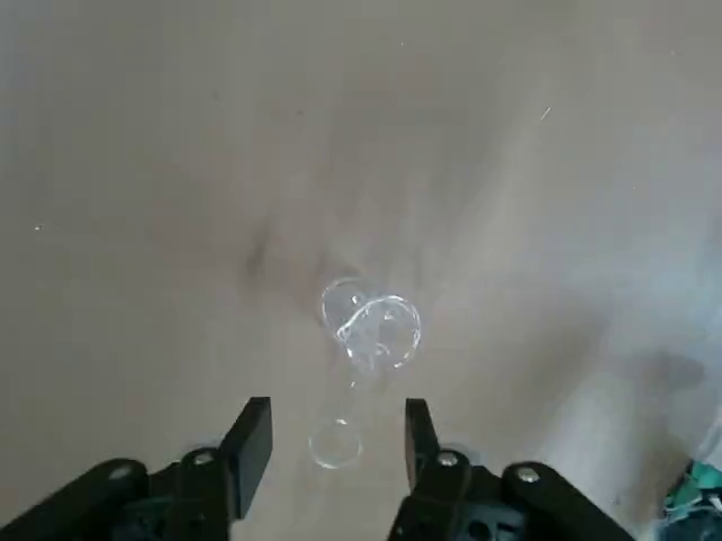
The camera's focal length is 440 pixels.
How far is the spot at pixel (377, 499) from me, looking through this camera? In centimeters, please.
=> It's 36.5 cm away.
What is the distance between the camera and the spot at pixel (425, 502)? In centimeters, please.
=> I'd estimate 8.4 cm.
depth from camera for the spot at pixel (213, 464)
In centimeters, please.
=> About 10.4 cm.
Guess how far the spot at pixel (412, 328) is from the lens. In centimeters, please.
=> I'd estimate 33.2 cm.
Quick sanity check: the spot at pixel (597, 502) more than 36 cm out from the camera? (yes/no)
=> yes
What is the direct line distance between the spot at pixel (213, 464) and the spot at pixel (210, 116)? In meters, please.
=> I'd say 0.196 m.
